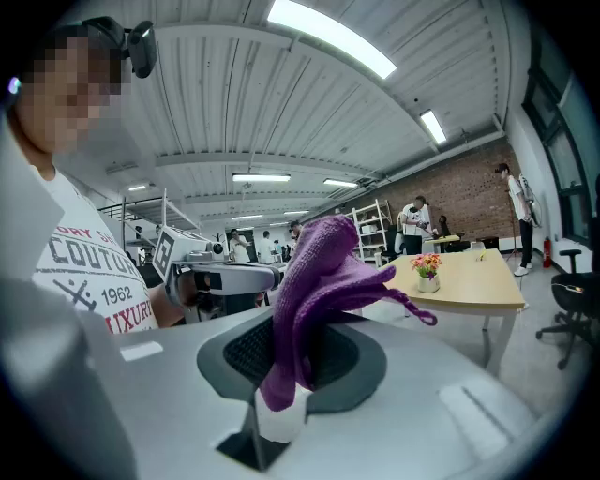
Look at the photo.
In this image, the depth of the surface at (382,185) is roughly 462.8 cm.
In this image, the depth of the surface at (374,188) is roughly 501.9 cm.
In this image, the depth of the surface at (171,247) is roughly 14.7 cm.
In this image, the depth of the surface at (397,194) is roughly 424.6 cm.
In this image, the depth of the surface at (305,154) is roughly 303.9 cm.
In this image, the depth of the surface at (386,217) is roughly 451.5 cm.
